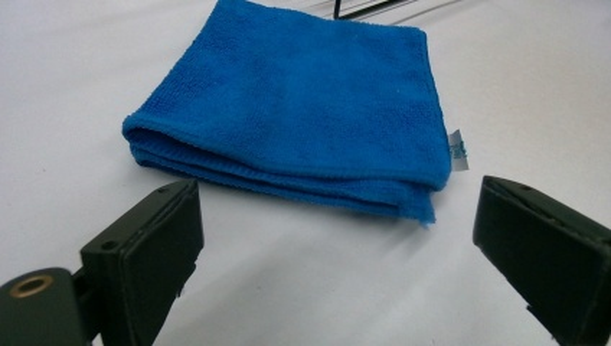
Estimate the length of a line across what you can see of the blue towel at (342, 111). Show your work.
Physical size ≈ 15.4 cm
Opposite edges: (164, 78), (445, 130)
Size in pixels = √((445 - 164)² + (130 - 78)²) = 286 px
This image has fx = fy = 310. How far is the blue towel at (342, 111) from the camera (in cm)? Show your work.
Distance = focal length · physical size / size in pixels = 310 · 15.4 / 286 = 16.7 cm
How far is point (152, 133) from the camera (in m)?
0.151
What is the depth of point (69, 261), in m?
0.128
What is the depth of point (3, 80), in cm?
18.6
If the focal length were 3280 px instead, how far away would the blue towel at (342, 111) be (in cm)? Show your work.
Distance = focal length · physical size / size in pixels = 3280 · 15.4 / 286 = 176.6 cm
